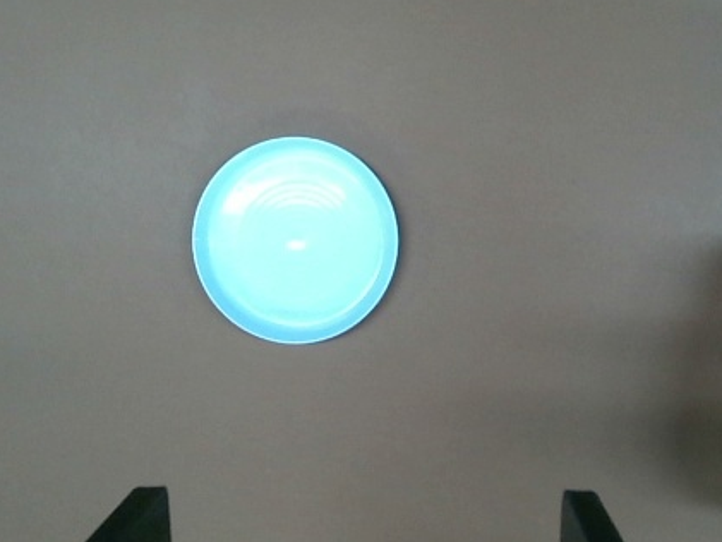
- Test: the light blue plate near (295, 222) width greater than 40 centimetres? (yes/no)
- No
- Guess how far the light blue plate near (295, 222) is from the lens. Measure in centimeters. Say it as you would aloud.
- Sixty-one centimetres
